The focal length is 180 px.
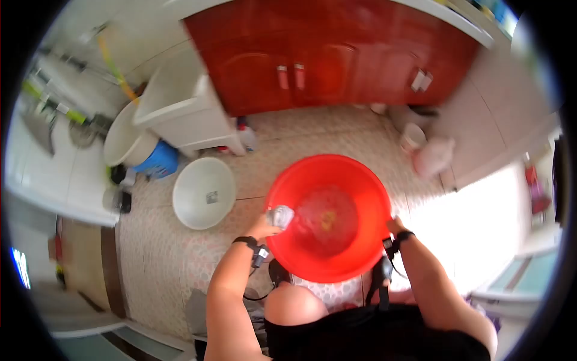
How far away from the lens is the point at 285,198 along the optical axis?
29.06 inches

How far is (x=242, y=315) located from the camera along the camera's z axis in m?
0.271

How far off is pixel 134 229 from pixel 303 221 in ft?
3.503

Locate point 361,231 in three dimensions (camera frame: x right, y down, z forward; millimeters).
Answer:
(312, 210, 706)

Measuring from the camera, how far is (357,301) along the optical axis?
65.3 centimetres

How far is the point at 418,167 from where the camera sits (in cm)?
83.2

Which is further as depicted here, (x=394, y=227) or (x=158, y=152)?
(x=158, y=152)

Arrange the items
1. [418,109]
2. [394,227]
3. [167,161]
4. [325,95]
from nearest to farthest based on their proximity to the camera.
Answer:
[394,227] → [325,95] → [418,109] → [167,161]

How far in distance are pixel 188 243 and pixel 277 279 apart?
488mm

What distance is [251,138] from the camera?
824 millimetres

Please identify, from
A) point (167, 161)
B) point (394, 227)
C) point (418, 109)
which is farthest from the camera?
point (167, 161)

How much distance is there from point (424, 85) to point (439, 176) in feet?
1.920

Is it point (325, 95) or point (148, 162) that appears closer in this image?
point (325, 95)

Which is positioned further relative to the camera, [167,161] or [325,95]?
[167,161]

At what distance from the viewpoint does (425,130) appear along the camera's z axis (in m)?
0.768

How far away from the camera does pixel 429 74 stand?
1.391ft

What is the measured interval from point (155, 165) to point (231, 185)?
47.4cm

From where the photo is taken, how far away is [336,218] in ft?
2.564

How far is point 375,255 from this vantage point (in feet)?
1.910

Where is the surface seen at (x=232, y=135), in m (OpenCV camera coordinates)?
(-0.236, -0.203, 0.773)

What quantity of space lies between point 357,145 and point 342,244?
1.655 ft

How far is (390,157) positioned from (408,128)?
20.2cm

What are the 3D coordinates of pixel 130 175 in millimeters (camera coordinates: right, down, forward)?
(-1023, -37, 890)
